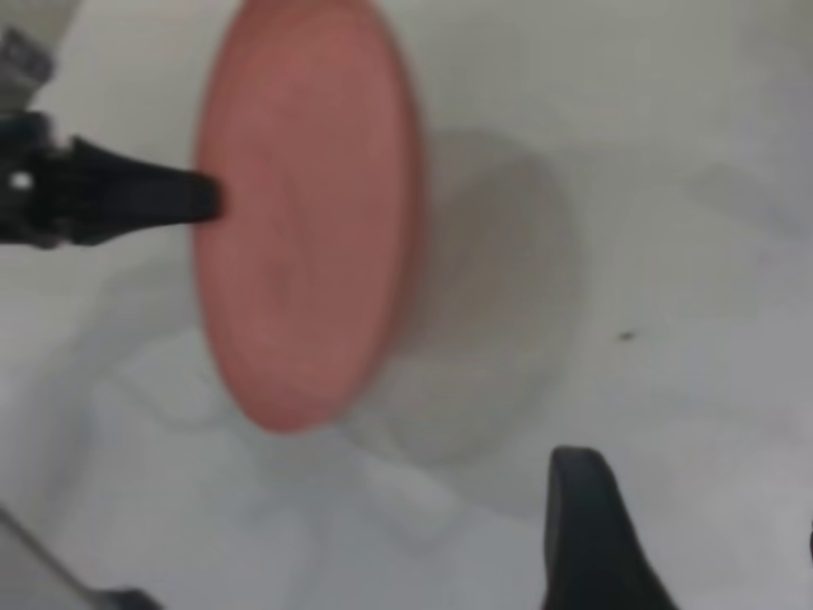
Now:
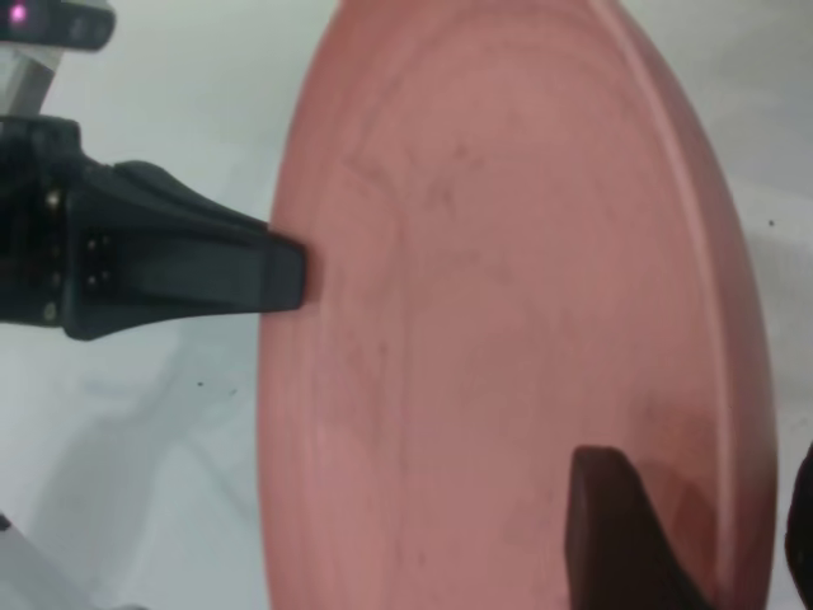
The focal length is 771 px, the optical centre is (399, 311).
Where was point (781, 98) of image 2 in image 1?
[772, 148]
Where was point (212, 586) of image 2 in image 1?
[207, 572]
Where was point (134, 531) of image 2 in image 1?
[126, 518]
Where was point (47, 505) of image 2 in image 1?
[35, 489]
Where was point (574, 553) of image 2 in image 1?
on the gripper
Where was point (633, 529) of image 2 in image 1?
on the gripper
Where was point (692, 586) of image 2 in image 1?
on the gripper
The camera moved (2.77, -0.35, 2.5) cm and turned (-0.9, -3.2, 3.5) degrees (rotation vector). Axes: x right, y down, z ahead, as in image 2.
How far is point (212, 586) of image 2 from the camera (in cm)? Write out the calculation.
In image 1: (207, 572)
Lens distortion: small
With the camera's turn undone = (207, 572) rotated by (0.9, 3.2, -3.5) degrees = (269, 565)
Disparity in x = 269 - 212 = 57 px
Pixels from centre = 269 - 399 = -130 px
Depth = (focal length * move right - pixels from centre * move ahead) / disparity = (771 * 2.77 - (-130) * 2.5) / 57 = (2135.67 - (-325)) / 57 = 2460.67 / 57 = 43.2 cm
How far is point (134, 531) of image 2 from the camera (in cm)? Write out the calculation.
In image 1: (126, 518)
Lens distortion: small
With the camera's turn undone = (126, 518) rotated by (0.9, 3.2, -3.5) degrees = (187, 516)
Disparity in x = 187 - 134 = 53 px
Pixels from centre = 187 - 399 = -212 px
Depth = (focal length * move right - pixels from centre * move ahead) / disparity = (771 * 2.77 - (-212) * 2.5) / 53 = (2135.67 - (-530)) / 53 = 2665.67 / 53 = 50.3 cm
